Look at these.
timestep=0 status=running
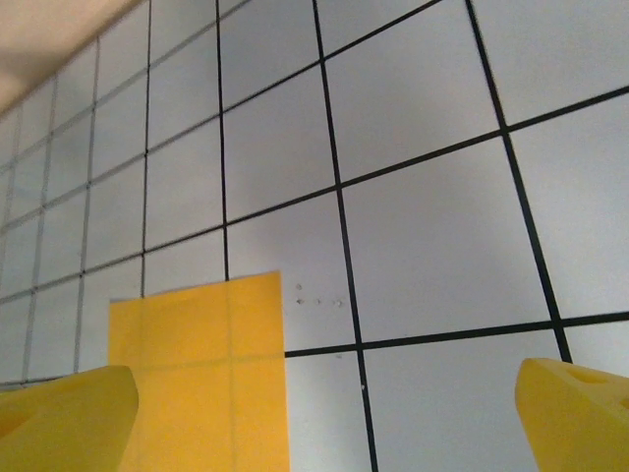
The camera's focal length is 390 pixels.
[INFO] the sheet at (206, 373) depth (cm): 27.9
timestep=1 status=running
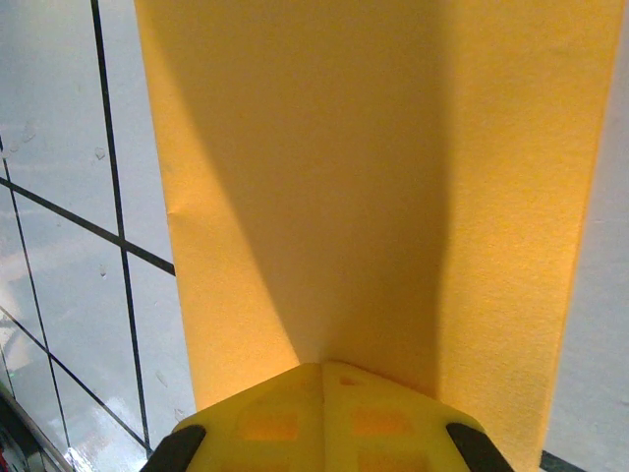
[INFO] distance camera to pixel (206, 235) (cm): 10.6
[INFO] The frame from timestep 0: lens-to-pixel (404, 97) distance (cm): 23.8
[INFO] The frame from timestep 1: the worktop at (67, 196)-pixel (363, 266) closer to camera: pixel (363, 266)
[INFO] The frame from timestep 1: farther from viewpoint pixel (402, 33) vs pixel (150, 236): pixel (150, 236)
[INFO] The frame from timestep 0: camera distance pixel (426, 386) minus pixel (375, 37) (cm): -5.9
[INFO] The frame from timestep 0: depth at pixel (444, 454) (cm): 18.9
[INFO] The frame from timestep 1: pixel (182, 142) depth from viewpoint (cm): 10.1
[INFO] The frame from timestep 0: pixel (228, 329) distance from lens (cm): 27.7
